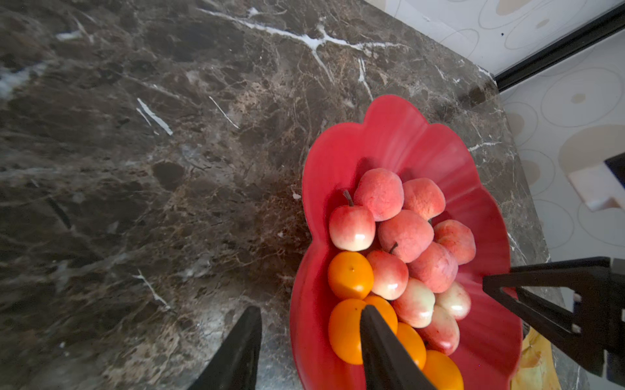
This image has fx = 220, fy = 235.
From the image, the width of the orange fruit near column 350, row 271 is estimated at 3.1 centimeters.
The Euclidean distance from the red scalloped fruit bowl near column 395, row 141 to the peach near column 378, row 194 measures 5.7 centimeters.
